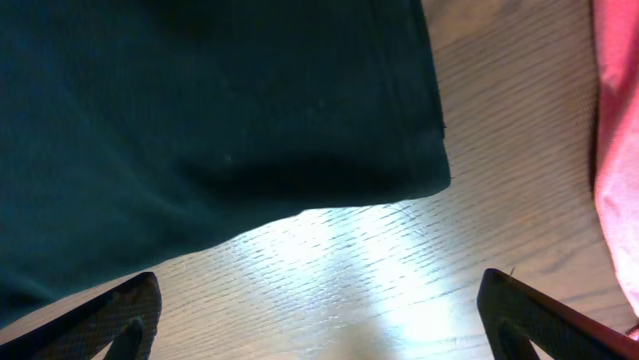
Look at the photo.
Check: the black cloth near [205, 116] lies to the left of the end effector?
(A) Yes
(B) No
A
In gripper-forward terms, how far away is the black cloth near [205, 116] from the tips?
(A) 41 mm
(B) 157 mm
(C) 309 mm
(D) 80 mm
D
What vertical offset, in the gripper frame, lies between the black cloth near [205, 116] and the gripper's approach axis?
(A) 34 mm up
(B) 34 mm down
A
